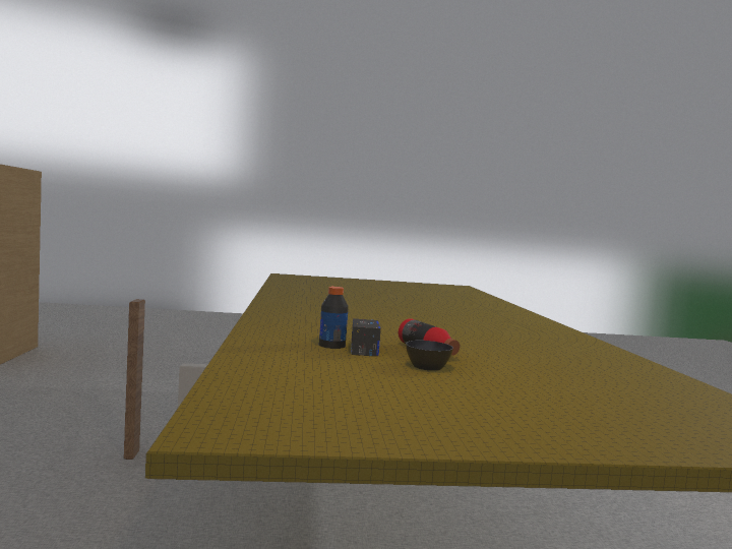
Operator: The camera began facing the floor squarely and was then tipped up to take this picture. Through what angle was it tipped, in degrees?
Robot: 85
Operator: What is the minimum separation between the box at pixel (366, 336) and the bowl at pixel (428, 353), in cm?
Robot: 6
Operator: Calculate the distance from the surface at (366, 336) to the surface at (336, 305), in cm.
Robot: 9
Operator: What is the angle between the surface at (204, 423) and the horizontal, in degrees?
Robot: 0
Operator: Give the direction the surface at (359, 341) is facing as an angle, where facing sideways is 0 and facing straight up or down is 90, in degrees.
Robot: 0
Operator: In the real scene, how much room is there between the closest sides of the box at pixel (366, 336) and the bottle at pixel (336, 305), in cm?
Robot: 1
